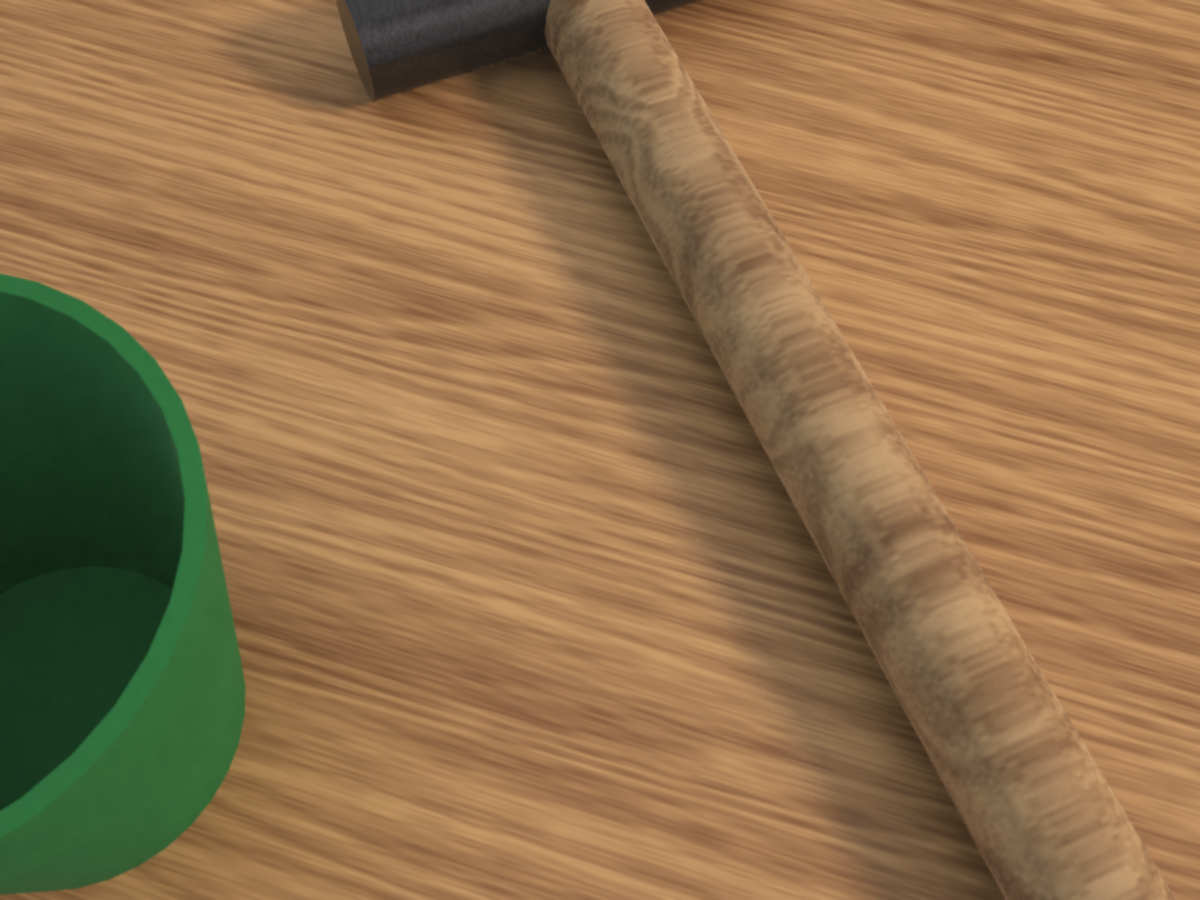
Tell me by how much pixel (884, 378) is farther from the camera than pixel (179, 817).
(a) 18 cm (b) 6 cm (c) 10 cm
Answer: b
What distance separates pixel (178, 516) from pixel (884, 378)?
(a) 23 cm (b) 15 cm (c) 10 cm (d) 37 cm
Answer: b
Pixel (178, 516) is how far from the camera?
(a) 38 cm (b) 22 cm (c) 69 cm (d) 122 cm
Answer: b
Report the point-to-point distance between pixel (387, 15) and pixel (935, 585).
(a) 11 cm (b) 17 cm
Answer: b
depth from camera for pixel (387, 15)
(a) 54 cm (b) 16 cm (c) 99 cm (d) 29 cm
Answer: d
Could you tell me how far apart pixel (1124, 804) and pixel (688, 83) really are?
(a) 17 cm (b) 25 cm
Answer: a
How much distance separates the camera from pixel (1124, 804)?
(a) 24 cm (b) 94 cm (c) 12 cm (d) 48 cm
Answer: a
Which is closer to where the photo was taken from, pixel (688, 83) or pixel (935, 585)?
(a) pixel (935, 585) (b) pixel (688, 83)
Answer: a
